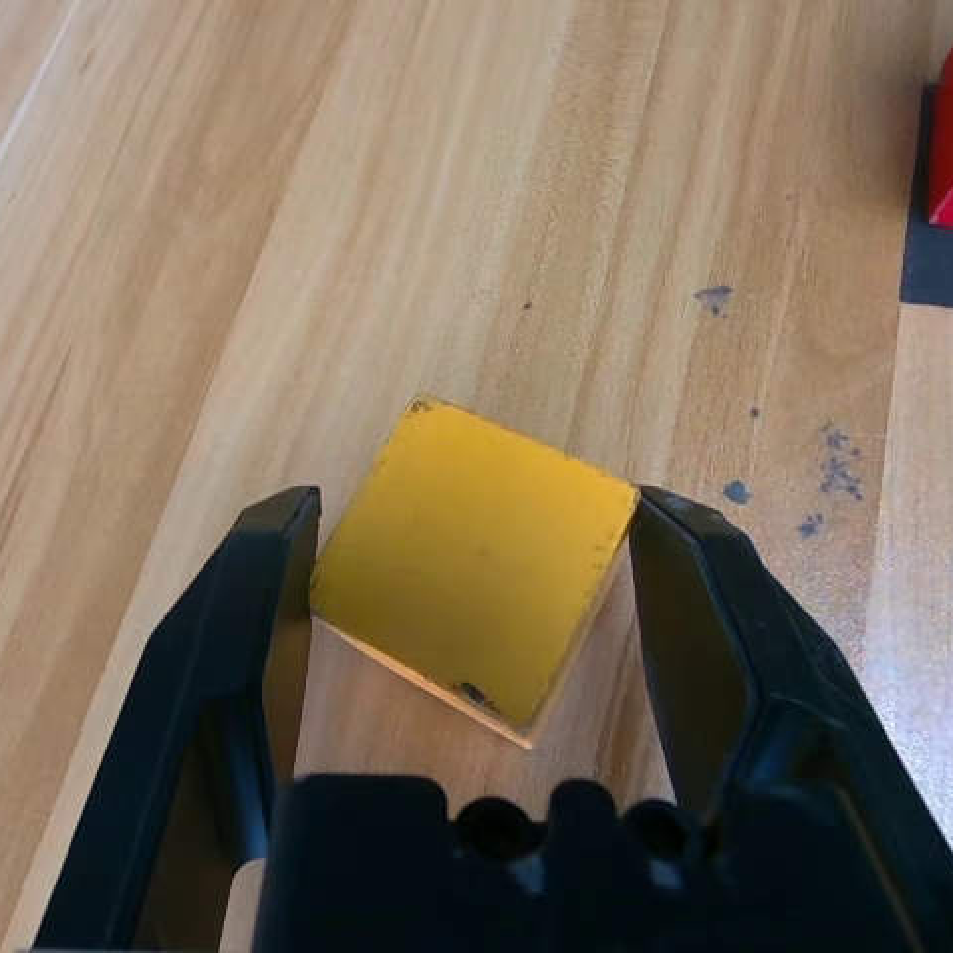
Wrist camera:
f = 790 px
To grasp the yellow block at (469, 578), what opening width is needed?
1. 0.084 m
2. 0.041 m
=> 2
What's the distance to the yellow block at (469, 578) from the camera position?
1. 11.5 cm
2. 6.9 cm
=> 1
